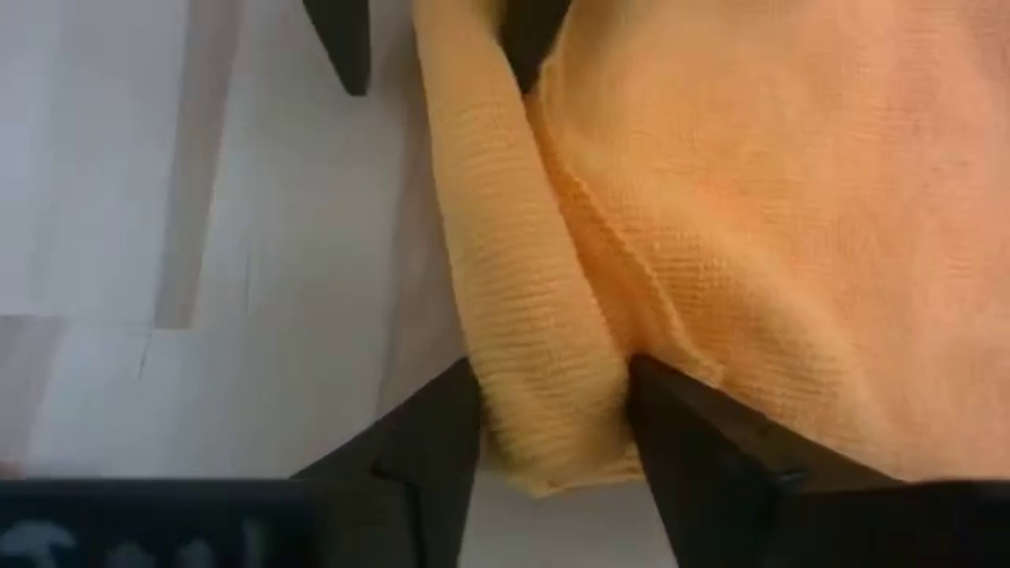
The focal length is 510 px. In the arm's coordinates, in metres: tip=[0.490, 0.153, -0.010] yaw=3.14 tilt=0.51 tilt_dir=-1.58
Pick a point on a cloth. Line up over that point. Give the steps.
Cloth: at (728, 205)
Spot straight below the gripper: (552, 374)
Error right in the image ~ 0.039 m
Error up in the image ~ 0.036 m
Image right, in the arm's axes = (cos(yaw), sin(yaw)) = (cos(3.14), sin(3.14)) = (-1.000, 0.002)
Image up, in the arm's axes = (-sin(yaw), cos(yaw)) = (-0.002, -1.000)
Move = error right * image right + error up * image up = 0.039 * (-1.000, 0.002) + 0.036 * (-0.002, -1.000) = (-0.039, -0.036) m
New position = tip + move = (0.490, 0.153) + (-0.039, -0.036) = (0.451, 0.117) m
Length of the move = sqrt((-0.039)**2 + (-0.036)**2) = 0.053 m
Lined up already (within 0.02 m)? 0.053 >= 0.02, so no
